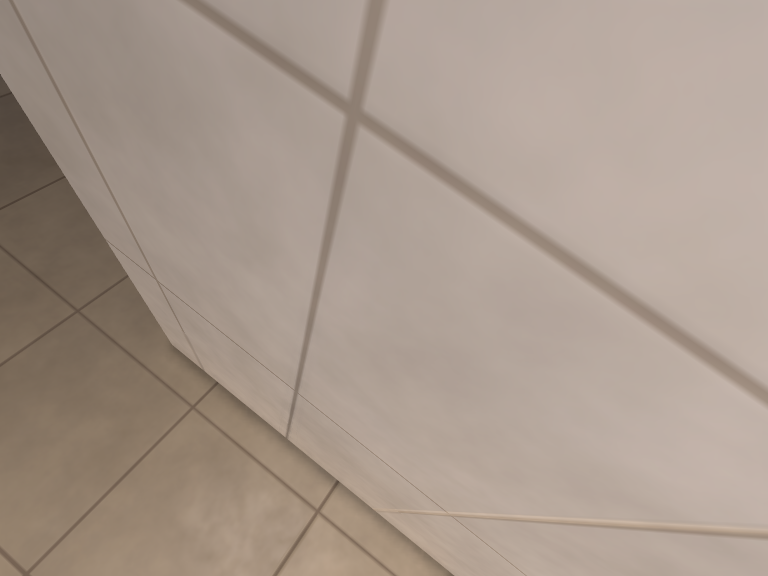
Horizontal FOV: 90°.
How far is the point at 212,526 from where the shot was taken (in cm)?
106.2

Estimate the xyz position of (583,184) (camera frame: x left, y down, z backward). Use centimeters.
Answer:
(-8.4, -4.3, -16.0)

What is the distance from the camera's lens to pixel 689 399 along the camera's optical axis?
204mm

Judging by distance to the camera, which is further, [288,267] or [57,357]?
[57,357]

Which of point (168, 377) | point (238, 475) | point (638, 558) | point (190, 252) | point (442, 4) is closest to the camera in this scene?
point (442, 4)

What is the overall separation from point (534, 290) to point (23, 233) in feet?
5.71

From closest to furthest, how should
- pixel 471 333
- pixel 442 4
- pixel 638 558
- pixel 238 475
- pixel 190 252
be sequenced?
pixel 442 4 → pixel 471 333 → pixel 638 558 → pixel 190 252 → pixel 238 475

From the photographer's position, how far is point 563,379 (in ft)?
0.83

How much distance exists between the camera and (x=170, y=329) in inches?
41.88

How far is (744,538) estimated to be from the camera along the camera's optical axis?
0.840ft

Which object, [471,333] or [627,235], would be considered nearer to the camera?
[627,235]

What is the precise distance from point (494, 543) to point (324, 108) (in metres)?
0.70

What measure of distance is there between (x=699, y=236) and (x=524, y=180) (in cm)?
7.0

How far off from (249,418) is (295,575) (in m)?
0.45

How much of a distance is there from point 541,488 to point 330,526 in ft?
3.13

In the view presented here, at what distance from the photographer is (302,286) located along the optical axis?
38.4 centimetres

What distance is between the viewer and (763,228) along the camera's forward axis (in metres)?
0.14

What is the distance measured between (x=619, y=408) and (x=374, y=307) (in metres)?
0.19

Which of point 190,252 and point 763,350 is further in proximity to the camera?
point 190,252

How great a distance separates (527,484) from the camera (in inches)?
15.64

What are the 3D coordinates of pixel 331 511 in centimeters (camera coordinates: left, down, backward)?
(15.8, 67.3, -114.9)

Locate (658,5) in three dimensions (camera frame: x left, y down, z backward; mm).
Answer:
(-81, -84, -113)

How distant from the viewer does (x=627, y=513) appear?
32.1 centimetres
